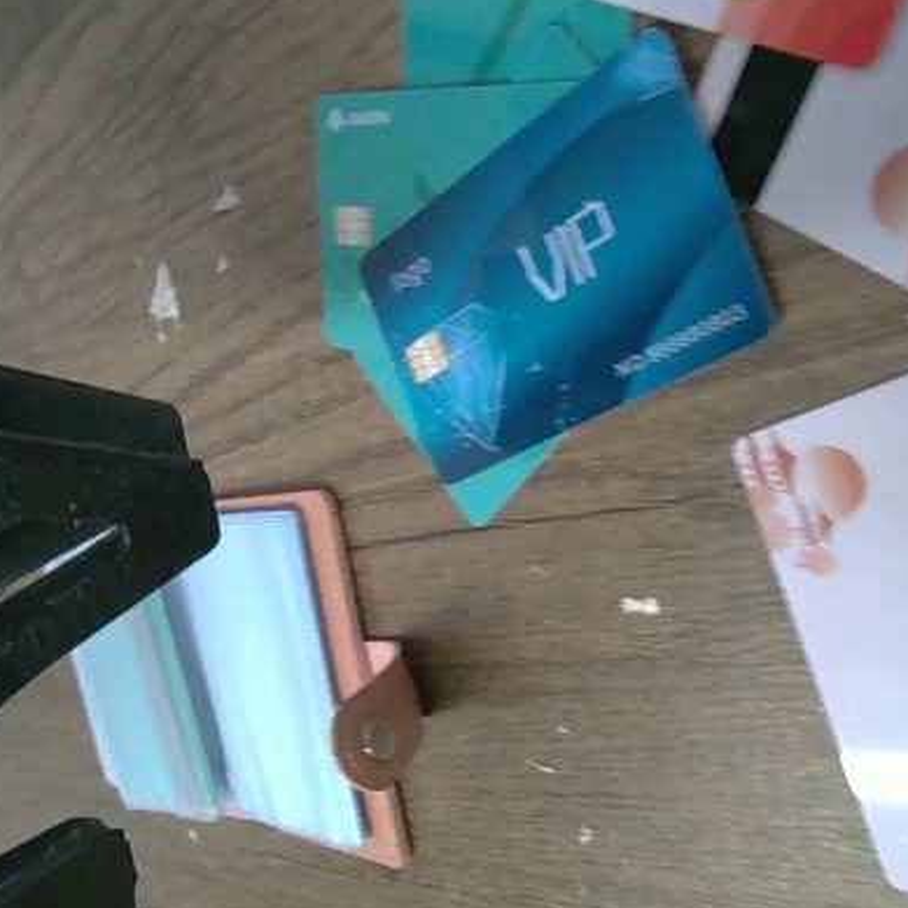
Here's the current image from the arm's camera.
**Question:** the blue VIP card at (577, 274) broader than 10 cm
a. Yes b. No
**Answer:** b.

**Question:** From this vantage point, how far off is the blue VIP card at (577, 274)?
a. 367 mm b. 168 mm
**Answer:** b.

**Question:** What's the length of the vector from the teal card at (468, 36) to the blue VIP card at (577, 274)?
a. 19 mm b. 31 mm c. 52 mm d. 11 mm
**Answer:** c.

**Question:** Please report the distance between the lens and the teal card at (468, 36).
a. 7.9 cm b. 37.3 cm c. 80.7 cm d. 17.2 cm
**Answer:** d.

